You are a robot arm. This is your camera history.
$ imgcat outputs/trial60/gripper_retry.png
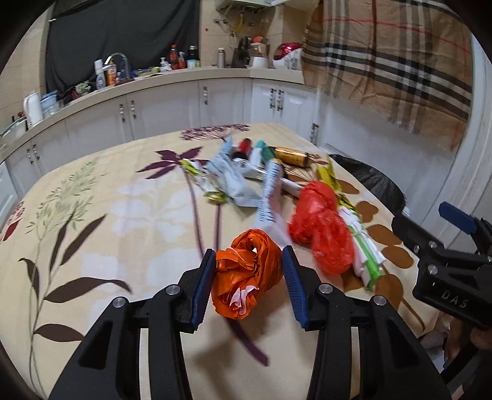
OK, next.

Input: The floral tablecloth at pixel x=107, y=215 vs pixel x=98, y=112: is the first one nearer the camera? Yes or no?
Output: Yes
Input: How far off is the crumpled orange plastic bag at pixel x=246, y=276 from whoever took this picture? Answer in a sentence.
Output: It's about 4.0 in away.
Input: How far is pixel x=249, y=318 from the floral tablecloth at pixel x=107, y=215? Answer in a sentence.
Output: I get 8.2 in.
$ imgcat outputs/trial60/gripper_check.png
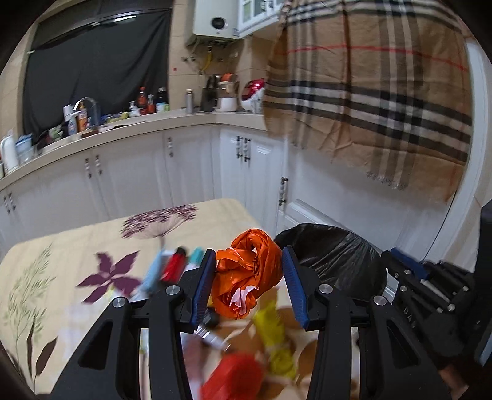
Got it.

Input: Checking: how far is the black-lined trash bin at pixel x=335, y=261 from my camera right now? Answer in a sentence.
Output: That's 17.3 in.
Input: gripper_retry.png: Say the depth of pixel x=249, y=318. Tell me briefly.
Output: 4.7 in or so.
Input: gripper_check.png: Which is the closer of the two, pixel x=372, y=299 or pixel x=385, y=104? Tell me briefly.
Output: Pixel x=372, y=299, by the look of it.
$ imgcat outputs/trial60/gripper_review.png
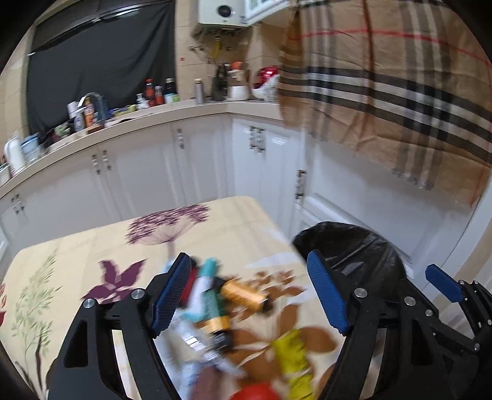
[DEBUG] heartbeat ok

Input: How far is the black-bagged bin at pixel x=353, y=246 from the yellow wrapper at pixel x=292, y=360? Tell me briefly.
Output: Estimated: 14.3 in.
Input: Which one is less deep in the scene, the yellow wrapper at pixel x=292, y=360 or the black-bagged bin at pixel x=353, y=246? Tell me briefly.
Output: The yellow wrapper, I think.
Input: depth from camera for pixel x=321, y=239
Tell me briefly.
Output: Maybe 17.0 in.
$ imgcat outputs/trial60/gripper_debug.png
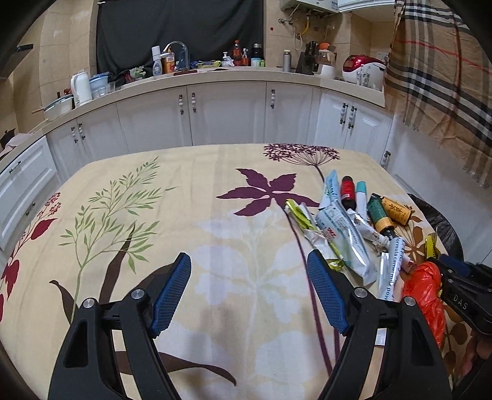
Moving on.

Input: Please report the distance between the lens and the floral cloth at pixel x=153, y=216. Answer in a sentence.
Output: It's 8.8 in away.
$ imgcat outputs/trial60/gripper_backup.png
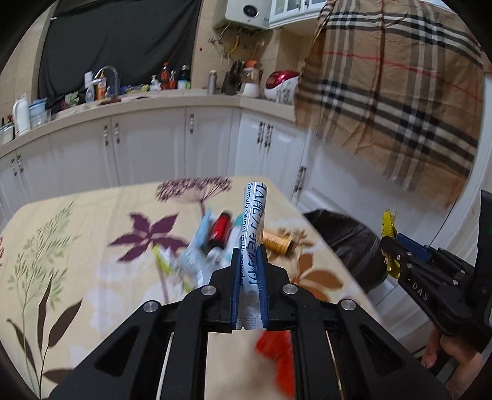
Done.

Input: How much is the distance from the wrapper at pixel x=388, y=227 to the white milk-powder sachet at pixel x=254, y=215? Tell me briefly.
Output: Best guess: 6.6 in.
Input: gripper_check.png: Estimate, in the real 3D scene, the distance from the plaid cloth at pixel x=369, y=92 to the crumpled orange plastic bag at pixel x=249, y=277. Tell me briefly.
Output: About 17.4 in, straight-line.
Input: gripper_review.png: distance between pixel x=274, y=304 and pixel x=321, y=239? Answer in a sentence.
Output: My estimate is 11.0 in.
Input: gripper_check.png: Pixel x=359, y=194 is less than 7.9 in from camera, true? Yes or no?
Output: No
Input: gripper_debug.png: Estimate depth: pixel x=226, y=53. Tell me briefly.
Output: Maybe 46.0 in.
